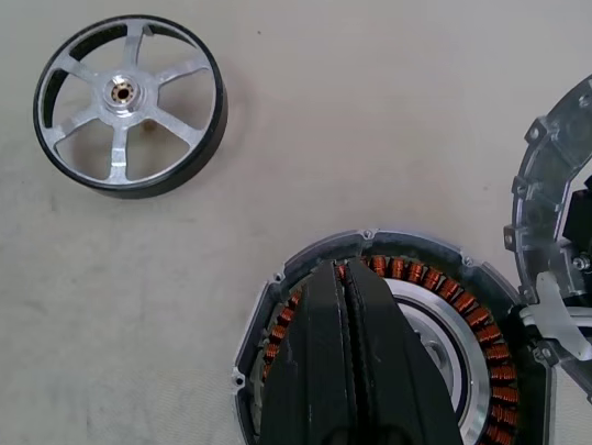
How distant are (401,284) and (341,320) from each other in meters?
0.07

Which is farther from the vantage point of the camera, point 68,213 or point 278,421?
point 68,213

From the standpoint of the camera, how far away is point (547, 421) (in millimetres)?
114

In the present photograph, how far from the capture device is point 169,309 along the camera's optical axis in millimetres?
164

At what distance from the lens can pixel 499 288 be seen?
0.14m

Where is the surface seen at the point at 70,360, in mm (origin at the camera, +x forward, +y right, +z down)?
(155, -81, 50)

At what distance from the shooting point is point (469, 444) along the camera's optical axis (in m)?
0.12

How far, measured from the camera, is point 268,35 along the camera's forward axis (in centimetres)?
23.8

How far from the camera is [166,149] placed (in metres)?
0.20

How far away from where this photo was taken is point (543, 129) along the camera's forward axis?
0.11 meters

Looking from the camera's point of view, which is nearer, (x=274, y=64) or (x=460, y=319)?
(x=460, y=319)

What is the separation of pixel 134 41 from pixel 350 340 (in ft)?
0.55

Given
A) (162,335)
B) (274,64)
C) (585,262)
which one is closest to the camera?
(585,262)

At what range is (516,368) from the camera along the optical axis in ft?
0.43

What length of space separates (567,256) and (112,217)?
166 mm

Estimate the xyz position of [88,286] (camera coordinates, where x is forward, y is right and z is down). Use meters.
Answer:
(0.169, -0.082, 0.025)

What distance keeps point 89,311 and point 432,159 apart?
155 millimetres
